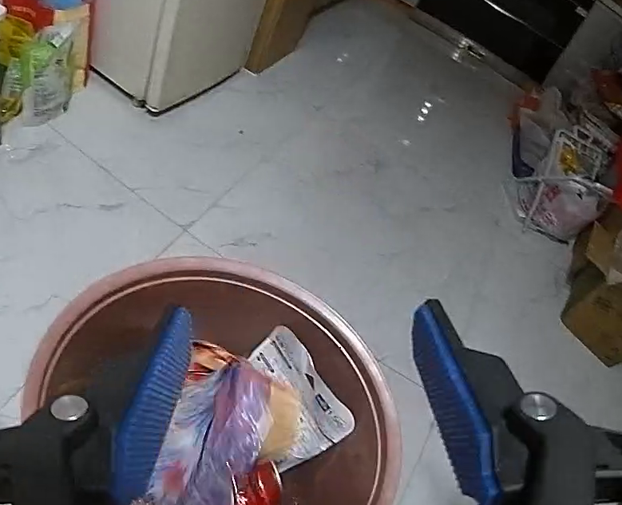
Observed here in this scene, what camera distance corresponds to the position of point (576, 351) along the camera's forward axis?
58.68 inches

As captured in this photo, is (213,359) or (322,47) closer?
(213,359)

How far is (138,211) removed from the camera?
1.234 m

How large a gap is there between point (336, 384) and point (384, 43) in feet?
7.673

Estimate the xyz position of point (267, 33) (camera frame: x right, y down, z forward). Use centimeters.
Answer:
(-15.5, -78.0, 163.9)

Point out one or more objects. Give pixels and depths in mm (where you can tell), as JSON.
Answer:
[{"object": "bin", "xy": [359, 375], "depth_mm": 370}, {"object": "white pouch", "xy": [311, 383], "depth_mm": 384}, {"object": "bluish crumpled wrapper", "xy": [207, 447]}]

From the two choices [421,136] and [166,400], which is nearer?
[166,400]

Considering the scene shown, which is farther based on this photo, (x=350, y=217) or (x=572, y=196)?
(x=572, y=196)

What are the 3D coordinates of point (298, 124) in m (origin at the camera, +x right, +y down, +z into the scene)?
(-0.044, -0.450, 1.688)

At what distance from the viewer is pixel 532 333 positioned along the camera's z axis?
1.467 m

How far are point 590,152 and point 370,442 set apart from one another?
6.176 ft

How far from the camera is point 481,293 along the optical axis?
4.899 feet

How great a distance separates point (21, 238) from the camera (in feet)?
3.450

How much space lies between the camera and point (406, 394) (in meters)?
1.181

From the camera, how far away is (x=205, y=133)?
149.7cm

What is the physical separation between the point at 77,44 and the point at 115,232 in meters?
0.609

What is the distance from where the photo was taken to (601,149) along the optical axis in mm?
1864

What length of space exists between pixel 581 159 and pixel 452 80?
90.7cm
